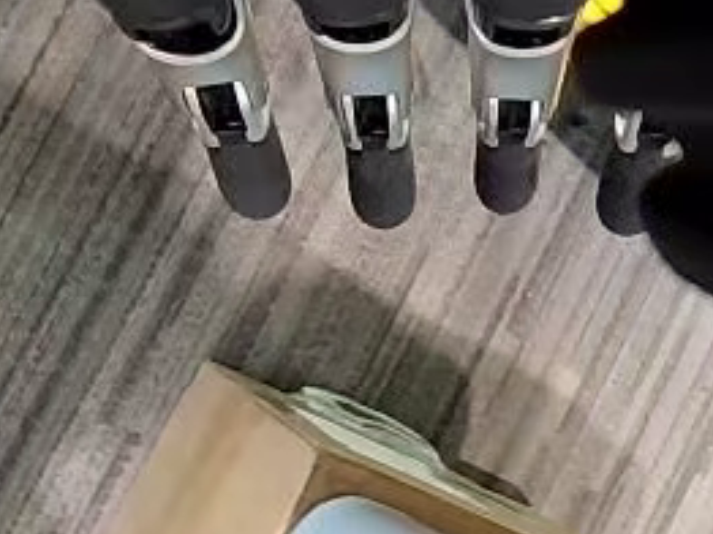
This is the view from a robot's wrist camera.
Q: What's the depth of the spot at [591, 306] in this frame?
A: Estimated at 692 millimeters.
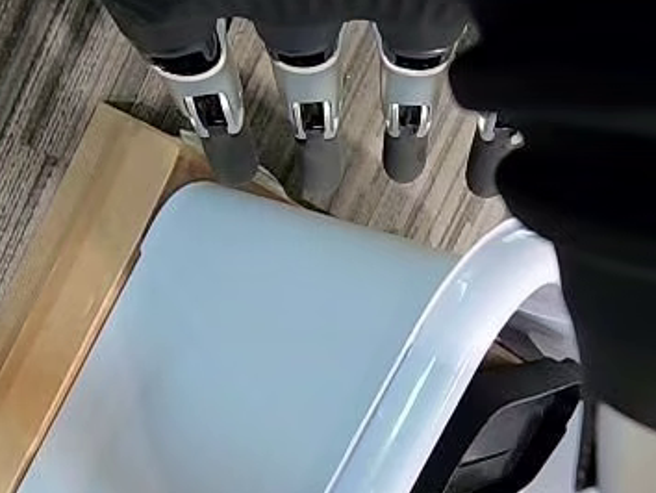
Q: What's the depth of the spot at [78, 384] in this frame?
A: Estimated at 370 millimeters.
